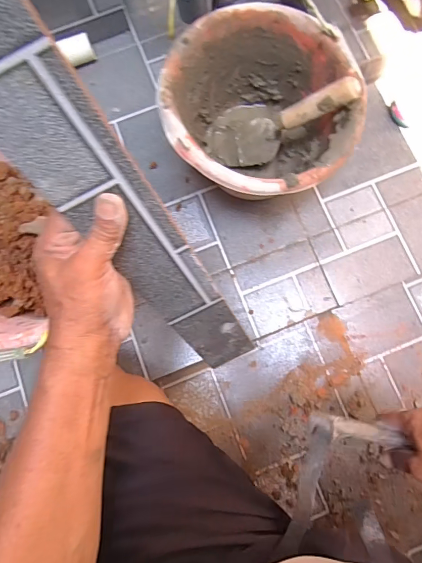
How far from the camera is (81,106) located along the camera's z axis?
24.9 cm

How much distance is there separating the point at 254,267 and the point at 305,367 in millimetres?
214

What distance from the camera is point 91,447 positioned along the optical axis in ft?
1.038

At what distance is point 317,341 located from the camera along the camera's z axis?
73.2cm

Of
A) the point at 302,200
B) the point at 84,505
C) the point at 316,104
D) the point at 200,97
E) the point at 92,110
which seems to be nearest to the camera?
the point at 92,110

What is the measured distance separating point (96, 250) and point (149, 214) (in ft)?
0.194

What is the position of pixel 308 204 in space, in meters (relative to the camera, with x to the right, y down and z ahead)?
(0.176, -0.139, 0.687)

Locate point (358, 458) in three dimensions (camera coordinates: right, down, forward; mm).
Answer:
(262, 313, 699)

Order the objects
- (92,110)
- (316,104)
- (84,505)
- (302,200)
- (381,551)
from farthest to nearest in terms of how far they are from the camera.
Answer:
(302,200) → (316,104) → (381,551) → (84,505) → (92,110)

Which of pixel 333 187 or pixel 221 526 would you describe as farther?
pixel 333 187

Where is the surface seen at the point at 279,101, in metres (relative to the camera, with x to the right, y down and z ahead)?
(0.123, -0.326, 0.674)

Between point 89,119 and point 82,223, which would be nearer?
point 89,119

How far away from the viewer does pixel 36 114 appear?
24.6 centimetres

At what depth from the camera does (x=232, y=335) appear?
0.515 meters

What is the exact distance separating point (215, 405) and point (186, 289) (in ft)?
1.256

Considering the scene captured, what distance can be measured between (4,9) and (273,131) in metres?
0.490

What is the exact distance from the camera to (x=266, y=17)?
1.810ft

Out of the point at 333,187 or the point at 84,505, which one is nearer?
the point at 84,505

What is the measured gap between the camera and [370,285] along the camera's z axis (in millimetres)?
660

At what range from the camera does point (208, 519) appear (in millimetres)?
437

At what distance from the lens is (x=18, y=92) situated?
0.766ft

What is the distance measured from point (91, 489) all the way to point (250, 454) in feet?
1.483

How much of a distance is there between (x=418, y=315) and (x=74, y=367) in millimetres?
655
